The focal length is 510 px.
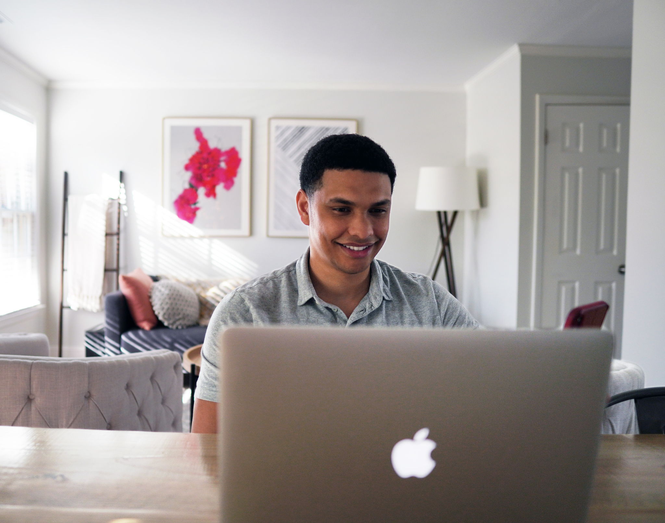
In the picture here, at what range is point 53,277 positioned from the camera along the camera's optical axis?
480 centimetres

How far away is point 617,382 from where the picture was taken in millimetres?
1591

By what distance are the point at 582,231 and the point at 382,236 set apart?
3.20 meters

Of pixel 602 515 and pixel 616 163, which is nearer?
pixel 602 515

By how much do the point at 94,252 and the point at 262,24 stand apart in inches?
103

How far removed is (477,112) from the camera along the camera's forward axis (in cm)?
462

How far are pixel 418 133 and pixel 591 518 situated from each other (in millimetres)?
4508

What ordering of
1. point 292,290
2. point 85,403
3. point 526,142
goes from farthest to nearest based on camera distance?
point 526,142 → point 85,403 → point 292,290

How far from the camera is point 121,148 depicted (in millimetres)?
4777

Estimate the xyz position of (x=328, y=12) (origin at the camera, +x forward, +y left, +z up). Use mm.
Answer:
(3123, 25, 1524)

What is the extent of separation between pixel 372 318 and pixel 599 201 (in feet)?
10.9

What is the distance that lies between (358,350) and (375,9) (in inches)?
118

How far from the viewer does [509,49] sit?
12.6ft

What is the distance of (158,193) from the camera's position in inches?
189

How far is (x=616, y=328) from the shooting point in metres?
3.93

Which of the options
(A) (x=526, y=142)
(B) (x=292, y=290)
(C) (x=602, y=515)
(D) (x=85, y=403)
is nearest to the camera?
(C) (x=602, y=515)

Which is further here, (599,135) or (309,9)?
(599,135)

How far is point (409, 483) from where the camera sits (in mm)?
559

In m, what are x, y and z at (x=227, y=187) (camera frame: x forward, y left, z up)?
(4.79, 0.99, 0.69)

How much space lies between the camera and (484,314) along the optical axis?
4.52 meters

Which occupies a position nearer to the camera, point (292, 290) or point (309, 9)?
point (292, 290)

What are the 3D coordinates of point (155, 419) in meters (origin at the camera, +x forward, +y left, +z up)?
(1.80, 0.62, -0.56)

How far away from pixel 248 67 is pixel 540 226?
8.79ft
